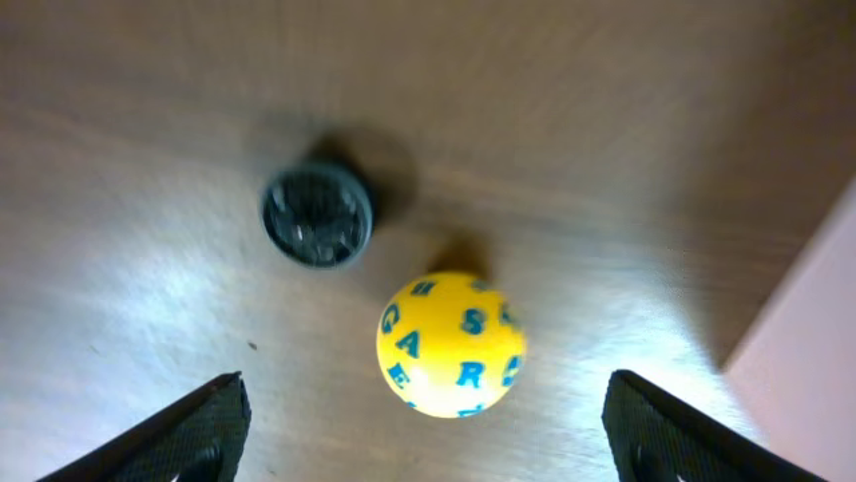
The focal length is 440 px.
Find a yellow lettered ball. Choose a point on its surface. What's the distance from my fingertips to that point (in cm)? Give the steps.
Where the fingertips would meet: pixel (425, 395), depth: about 9.5 cm
Yellow lettered ball: pixel (450, 332), depth: about 17.4 cm
Ahead = object depth - fingertip depth = 17.4 - 9.5 = 7.9 cm
Right of the fingertips: about 0.9 cm
Down from the fingertips: about 0.2 cm
Distance = sqrt(ahead^2 + right^2 + down^2) = sqrt(7.9^2 + 0.9^2 + 0.2^2) = 8.0 cm
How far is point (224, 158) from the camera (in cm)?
21.2
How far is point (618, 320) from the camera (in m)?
0.228
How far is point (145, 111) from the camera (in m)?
0.206
